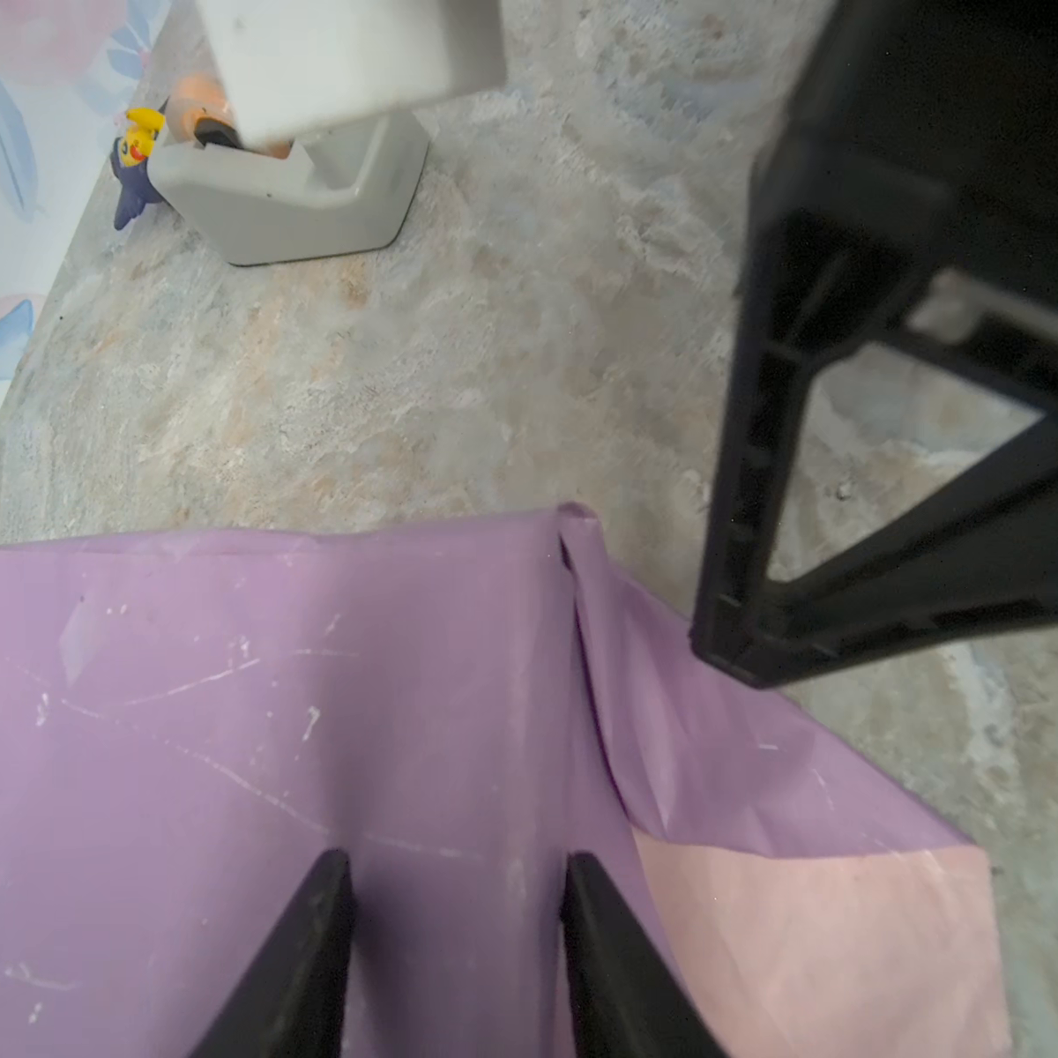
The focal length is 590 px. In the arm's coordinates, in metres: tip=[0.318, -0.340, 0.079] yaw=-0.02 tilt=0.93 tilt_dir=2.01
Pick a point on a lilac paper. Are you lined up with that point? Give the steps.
Lilac paper: pixel (127, 718)
Where the gripper would land if lowered straight down: (458, 885)
Offset right in the picture ~ -0.076 m
Offset up in the picture ~ 0.026 m
Picture right, in the arm's axes = (cos(yaw), sin(yaw)) = (cos(-0.02), sin(-0.02)) = (1.000, -0.020)
Picture up, in the arm's axes = (-sin(yaw), cos(yaw)) = (0.020, 1.000)
Move = offset right * picture right + offset up * picture up = -0.076 * (1.000, -0.020) + 0.026 * (0.020, 1.000) = (-0.075, 0.028) m
Goal = tip + move = (0.318, -0.340) + (-0.075, 0.028) = (0.243, -0.312) m
Distance to move = sqrt((-0.075)**2 + 0.028**2) = 0.080 m
Lined up (within 0.02 m)? 0.080 >= 0.02, so no
